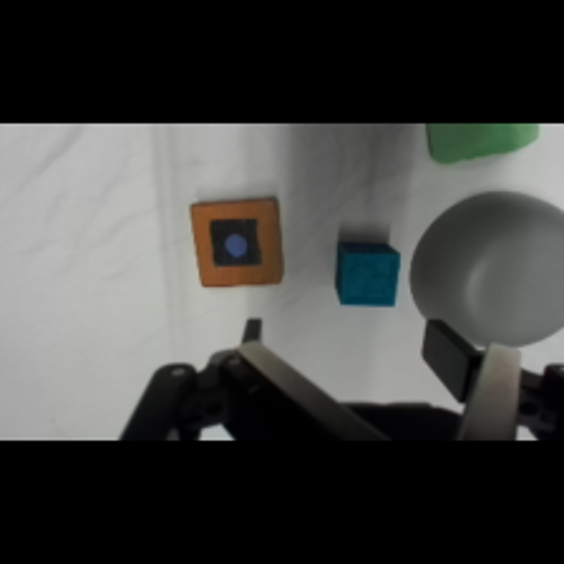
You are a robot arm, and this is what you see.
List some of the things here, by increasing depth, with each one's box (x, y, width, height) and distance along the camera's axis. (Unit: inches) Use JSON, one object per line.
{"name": "green object", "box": [428, 123, 111, 41], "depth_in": 11.3}
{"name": "gray bowl", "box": [410, 194, 154, 153], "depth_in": 11.8}
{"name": "teal cube", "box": [337, 242, 63, 65], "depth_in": 11.9}
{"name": "orange square block", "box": [191, 199, 94, 88], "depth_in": 12.4}

